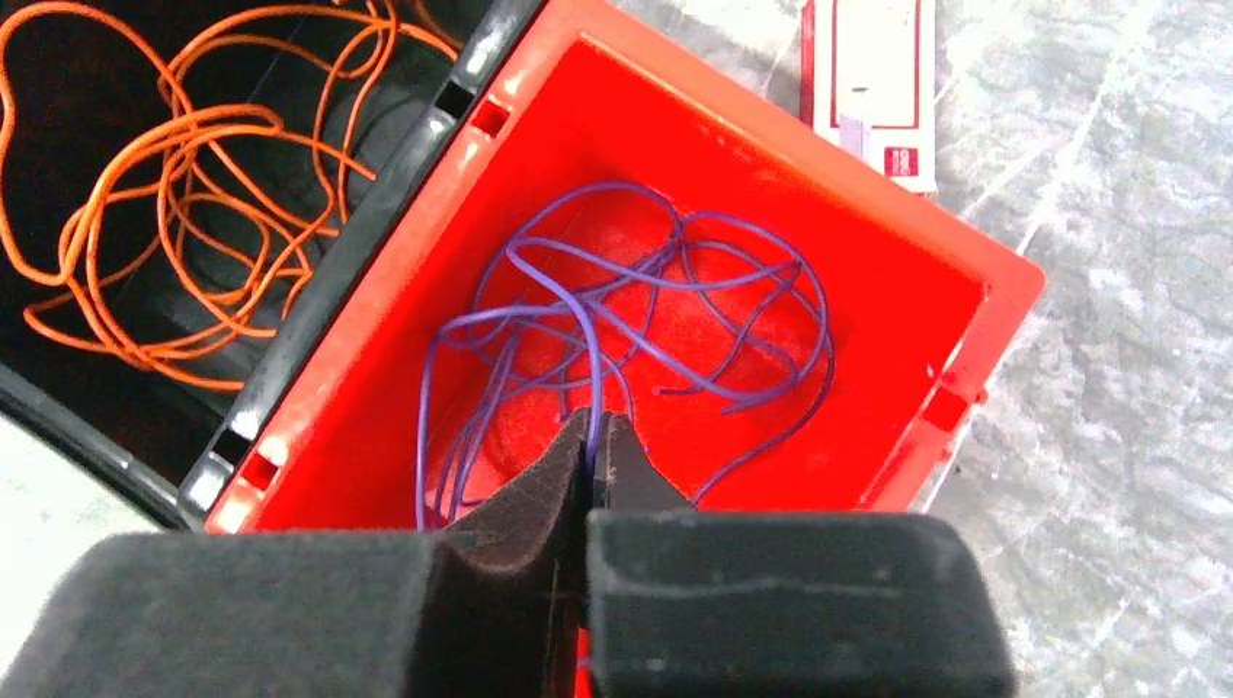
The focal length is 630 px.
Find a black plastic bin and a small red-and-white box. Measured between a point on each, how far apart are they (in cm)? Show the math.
Black plastic bin: pixel (160, 435), depth ≈ 18.7 cm
Small red-and-white box: pixel (867, 37), depth ≈ 19.4 cm
Gap across the image ≈ 24.6 cm
Depth gap = 19.4 - 18.7 = 0.7 cm
Distance = sqrt(gap across the image^2 + depth gap^2) = sqrt(24.6^2 + 0.7^2) = 24.6 cm
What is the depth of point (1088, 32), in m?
0.20
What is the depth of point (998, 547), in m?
0.20
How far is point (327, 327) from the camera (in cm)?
13.4
